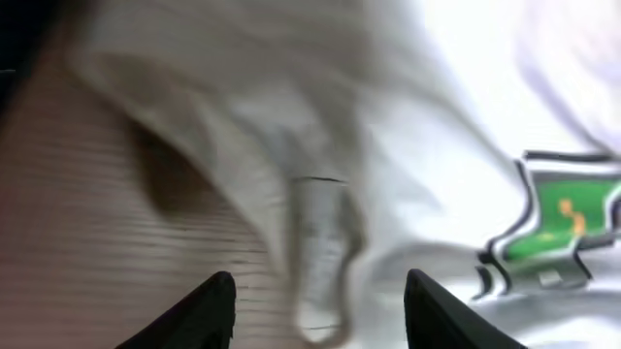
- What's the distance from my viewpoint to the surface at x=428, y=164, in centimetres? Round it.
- The surface at x=428, y=164 sits 16 centimetres from the camera.
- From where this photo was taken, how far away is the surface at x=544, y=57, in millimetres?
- The distance from the camera to the surface at x=544, y=57 is 154 millimetres.
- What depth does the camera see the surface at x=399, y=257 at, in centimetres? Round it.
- From where the picture was taken, the surface at x=399, y=257 is about 17 centimetres away.
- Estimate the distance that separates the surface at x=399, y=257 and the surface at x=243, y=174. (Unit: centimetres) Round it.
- The surface at x=399, y=257 and the surface at x=243, y=174 are 9 centimetres apart.
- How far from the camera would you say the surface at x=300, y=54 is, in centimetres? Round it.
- The surface at x=300, y=54 lies at roughly 12 centimetres from the camera.
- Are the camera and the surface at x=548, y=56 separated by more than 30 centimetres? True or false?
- false
